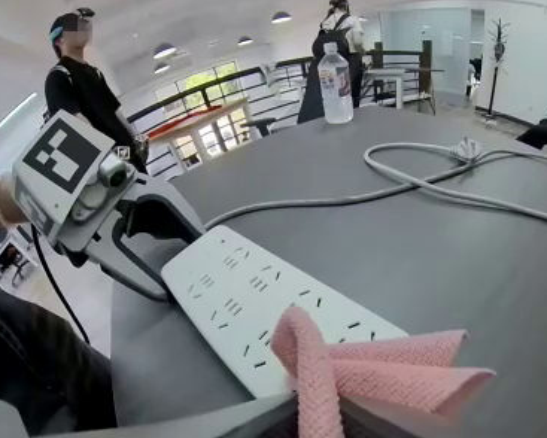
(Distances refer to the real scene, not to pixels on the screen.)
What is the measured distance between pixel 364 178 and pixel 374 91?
4.553 m

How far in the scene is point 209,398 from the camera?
0.130 metres

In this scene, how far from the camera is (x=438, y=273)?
0.155 meters

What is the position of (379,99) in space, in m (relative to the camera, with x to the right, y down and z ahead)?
(1.860, -2.372, 3.908)

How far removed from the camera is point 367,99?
12.786 feet

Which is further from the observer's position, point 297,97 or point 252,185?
point 297,97

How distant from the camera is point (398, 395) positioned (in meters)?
0.073

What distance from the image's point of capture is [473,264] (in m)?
0.150

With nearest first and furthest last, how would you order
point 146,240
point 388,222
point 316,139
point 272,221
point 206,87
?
point 388,222 < point 272,221 < point 146,240 < point 316,139 < point 206,87

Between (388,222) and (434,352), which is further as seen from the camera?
(388,222)

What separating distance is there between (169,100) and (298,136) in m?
2.807

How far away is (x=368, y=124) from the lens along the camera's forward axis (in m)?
0.544

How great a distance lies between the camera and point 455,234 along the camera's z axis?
18.4 centimetres

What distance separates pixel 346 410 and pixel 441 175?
326mm

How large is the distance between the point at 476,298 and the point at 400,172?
0.205 meters

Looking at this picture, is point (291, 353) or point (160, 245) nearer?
point (291, 353)

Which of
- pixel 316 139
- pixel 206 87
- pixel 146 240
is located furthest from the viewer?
pixel 206 87

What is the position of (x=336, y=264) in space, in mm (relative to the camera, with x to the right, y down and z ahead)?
(58, 41, 199)

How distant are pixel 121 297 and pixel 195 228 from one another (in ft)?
0.455

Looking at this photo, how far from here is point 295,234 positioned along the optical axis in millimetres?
253

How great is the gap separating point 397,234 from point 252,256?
14.6 cm

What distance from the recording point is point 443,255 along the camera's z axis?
0.553ft

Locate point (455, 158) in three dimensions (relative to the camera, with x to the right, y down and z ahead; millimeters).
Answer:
(298, -122, 313)
